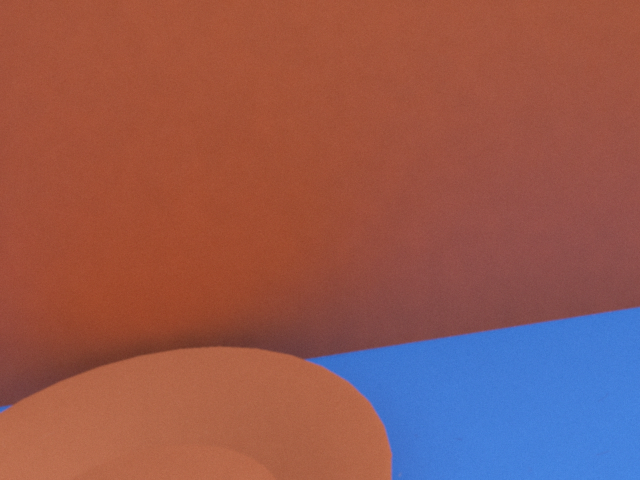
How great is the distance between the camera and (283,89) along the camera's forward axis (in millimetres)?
638

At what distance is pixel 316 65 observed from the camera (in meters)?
0.63

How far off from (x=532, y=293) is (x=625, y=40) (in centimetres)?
10.9

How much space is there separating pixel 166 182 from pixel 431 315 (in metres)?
0.11

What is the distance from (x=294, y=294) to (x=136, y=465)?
8.8cm

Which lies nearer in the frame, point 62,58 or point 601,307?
point 62,58

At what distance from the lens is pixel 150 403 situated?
67.9cm

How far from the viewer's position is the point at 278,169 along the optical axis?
656 mm

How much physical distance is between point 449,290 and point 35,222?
157 millimetres

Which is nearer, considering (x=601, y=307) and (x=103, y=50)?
(x=103, y=50)

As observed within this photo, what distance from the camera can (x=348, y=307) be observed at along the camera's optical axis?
0.69 m

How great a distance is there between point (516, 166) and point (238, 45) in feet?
0.36

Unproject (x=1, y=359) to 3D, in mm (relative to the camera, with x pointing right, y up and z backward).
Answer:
(-125, -47, -710)

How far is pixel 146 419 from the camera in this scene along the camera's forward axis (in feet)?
2.22

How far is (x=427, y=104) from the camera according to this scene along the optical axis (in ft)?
2.09

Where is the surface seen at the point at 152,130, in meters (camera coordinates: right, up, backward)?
(-0.060, 0.039, -0.651)

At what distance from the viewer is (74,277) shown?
2.253 ft

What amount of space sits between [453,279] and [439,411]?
53mm

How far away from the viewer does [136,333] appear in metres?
0.70

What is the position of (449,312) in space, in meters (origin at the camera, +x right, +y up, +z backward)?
(0.049, -0.027, -0.685)
